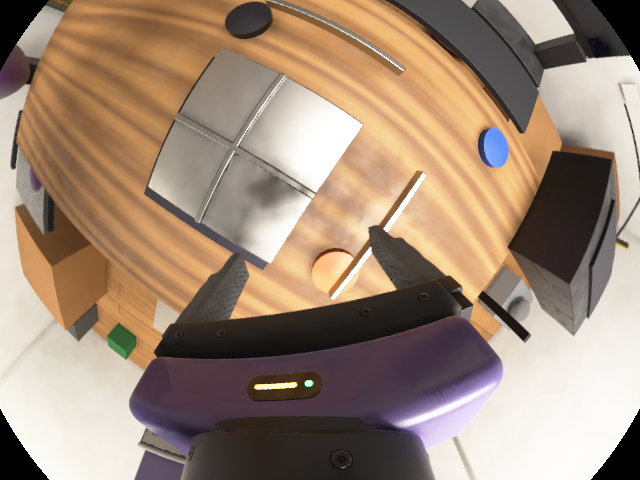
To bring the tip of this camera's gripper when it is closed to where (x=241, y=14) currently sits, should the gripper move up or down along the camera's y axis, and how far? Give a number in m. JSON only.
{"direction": "up", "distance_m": 0.320}

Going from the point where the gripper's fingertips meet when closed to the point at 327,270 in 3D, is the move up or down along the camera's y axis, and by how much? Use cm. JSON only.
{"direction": "down", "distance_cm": 3.2}

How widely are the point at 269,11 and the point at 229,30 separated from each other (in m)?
0.061

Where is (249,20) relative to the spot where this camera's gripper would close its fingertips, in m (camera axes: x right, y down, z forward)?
(-0.083, -0.306, -0.010)

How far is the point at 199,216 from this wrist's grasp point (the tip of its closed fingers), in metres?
0.125

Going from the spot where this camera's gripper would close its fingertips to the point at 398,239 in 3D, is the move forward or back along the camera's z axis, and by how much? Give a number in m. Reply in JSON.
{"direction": "back", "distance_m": 0.044}

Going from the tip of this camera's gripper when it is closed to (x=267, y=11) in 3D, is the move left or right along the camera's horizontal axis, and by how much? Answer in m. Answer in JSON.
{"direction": "left", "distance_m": 0.060}

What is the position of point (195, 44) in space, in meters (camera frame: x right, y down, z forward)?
(-0.184, -0.289, 0.191)

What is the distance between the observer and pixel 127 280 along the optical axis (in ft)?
3.686

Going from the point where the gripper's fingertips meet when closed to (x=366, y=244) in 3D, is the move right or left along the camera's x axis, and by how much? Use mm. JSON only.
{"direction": "right", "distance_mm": 64}

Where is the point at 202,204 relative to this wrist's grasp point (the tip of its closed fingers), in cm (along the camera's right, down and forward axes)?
(-11.2, -4.8, 2.0)

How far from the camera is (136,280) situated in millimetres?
310

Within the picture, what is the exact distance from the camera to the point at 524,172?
0.282 metres

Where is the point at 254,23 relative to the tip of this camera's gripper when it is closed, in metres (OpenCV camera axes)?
(-0.076, -0.300, -0.006)

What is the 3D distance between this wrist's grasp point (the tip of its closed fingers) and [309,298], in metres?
0.171

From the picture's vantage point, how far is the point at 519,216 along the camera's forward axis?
0.312 m

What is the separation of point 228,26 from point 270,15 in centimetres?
6.0

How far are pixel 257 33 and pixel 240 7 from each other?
6.1cm

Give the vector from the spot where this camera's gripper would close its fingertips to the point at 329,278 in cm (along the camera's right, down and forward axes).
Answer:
(2.5, 4.4, 11.9)

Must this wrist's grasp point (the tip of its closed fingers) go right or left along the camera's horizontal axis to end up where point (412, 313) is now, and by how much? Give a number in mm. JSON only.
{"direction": "right", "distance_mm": 40}
